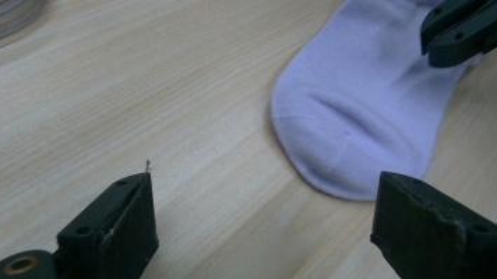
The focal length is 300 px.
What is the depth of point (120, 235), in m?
0.070
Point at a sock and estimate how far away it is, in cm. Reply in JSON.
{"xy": [362, 95], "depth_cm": 15.5}
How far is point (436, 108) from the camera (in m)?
0.168
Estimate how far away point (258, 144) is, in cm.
13.8
